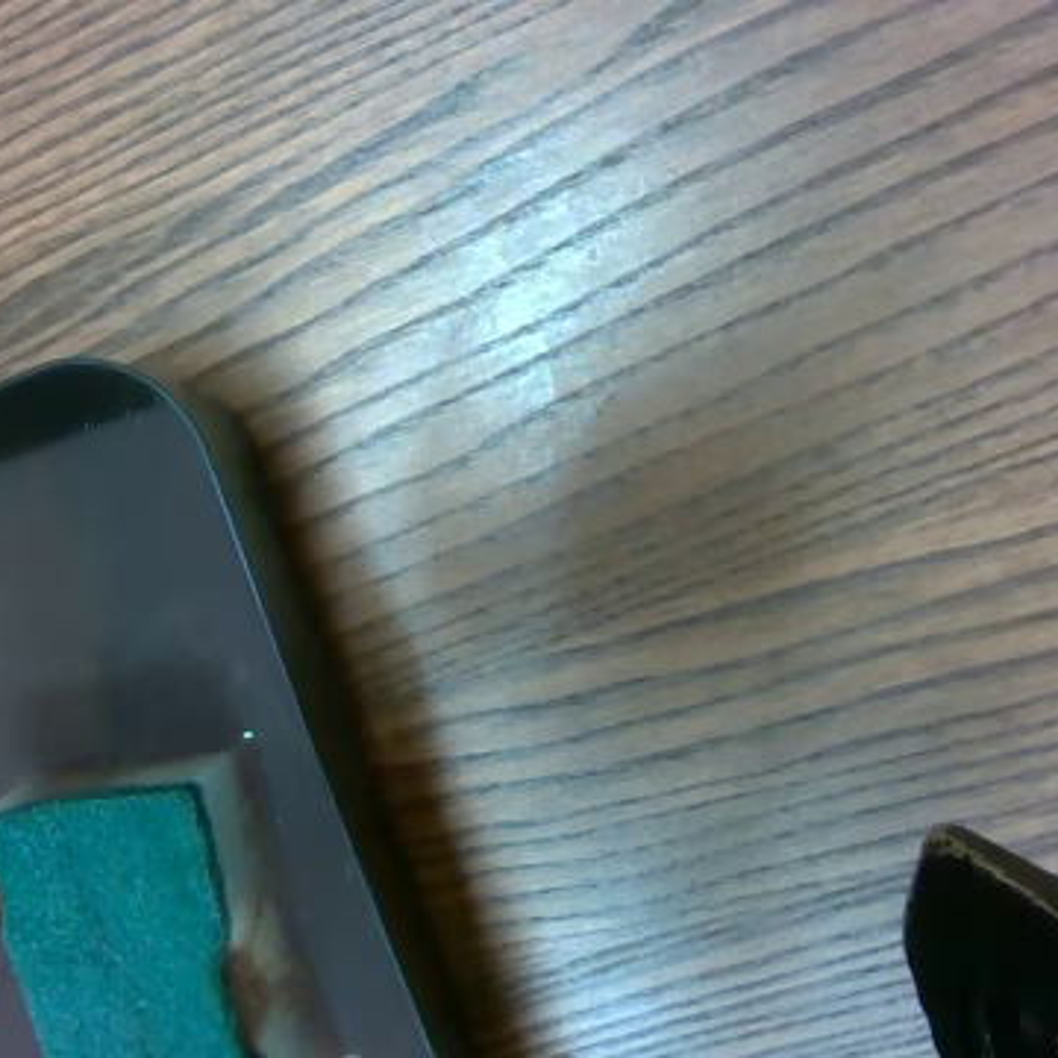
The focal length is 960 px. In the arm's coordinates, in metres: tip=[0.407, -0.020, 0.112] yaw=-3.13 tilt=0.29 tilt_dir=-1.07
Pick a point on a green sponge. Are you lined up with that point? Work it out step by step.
Green sponge: pixel (107, 871)
Going straight down, the gripper lands at: (523, 591)
Error right in the image ≈ -0.088 m
Error up in the image ≈ -0.060 m
Image right, in the arm's axes = (cos(yaw), sin(yaw)) = (cos(-3.13), sin(-3.13)) = (-1.000, -0.012)
Image up, in the arm's axes = (-sin(yaw), cos(yaw)) = (0.012, -1.000)
Move = error right × image right + error up × image up = -0.088 × (-1.000, -0.012) + (-0.060) × (0.012, -1.000) = (0.087, 0.061) m
Target = tip + move = (0.407, -0.020) + (0.087, 0.061) = (0.494, 0.041) m
Distance to move = √(0.087² + 0.061²) = 0.106 m
Lined up (within 0.02 m)? 0.106 ≥ 0.02, so no
